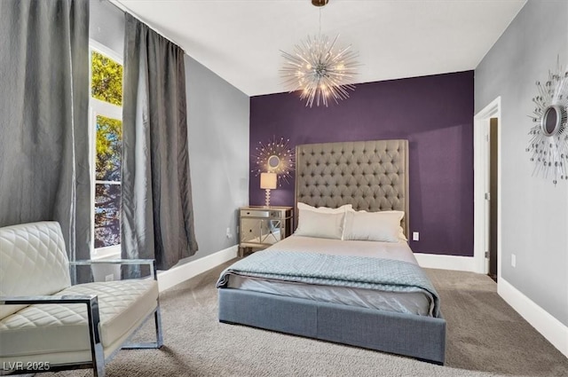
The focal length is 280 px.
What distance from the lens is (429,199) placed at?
3959mm

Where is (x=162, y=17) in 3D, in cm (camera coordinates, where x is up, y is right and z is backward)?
(165, -116, -265)

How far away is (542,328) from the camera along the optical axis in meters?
2.12

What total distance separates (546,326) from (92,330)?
2.99 m

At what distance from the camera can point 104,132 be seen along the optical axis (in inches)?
103

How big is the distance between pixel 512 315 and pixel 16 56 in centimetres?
426

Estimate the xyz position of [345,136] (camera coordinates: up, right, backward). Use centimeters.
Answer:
(83, 97, -435)

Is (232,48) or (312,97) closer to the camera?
(232,48)

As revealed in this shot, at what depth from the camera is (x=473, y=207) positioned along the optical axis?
3744mm

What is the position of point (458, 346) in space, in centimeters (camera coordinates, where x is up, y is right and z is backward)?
(-113, 125, -198)

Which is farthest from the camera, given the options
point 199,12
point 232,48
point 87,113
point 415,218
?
point 415,218

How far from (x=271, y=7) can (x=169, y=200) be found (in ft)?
6.94

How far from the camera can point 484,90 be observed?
3398mm

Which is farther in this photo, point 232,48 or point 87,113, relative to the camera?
point 232,48

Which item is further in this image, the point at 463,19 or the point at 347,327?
the point at 463,19

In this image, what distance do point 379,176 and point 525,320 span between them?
223cm

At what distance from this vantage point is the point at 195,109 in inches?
141

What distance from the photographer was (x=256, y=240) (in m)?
4.36

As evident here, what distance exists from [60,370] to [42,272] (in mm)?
636

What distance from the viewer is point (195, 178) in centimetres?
356

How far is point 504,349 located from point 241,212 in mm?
3430

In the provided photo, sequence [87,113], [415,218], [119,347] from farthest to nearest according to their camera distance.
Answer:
[415,218], [87,113], [119,347]

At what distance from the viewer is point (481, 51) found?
328 cm
